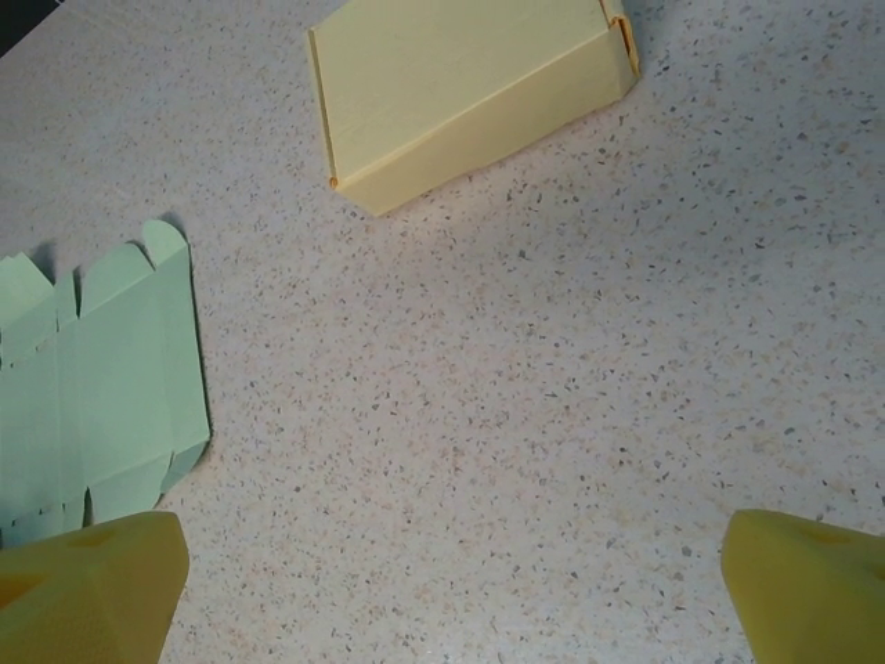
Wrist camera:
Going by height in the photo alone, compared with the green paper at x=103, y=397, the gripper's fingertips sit lower.
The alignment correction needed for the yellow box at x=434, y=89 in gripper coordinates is 0.3 inches to the left and 2.6 inches up.
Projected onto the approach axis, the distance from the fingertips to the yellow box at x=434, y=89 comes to 8.0 inches.
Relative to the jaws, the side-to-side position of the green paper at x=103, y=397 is 10.6 inches to the left.
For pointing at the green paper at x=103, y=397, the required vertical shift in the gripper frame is down.
